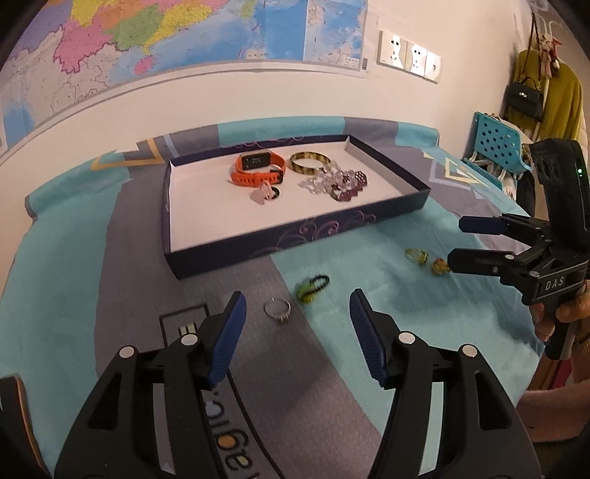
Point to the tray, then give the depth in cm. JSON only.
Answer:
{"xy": [295, 235], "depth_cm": 19.2}

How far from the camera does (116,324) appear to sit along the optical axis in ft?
0.410

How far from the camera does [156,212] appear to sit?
226 mm

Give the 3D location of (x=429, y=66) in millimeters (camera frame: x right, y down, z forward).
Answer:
(354, -458, 397)

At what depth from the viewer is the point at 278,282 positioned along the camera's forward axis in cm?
17.5

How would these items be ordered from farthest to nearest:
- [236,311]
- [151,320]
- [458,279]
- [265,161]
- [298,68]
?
[298,68], [265,161], [458,279], [151,320], [236,311]

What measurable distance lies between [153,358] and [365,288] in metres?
0.157

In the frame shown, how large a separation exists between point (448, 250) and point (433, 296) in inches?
2.96

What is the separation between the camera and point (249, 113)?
355 mm

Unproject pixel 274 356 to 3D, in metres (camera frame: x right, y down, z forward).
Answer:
(-0.014, 0.077, 0.131)

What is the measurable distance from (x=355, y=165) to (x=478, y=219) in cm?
20.5

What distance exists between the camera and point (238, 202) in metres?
0.244

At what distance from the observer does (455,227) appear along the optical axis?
243 millimetres

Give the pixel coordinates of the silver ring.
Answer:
(277, 309)

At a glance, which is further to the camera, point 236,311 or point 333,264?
point 333,264

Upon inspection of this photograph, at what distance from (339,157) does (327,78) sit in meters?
0.180

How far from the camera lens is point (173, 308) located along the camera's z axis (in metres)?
0.147

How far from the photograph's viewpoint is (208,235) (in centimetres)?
20.4

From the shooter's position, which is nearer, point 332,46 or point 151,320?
point 151,320
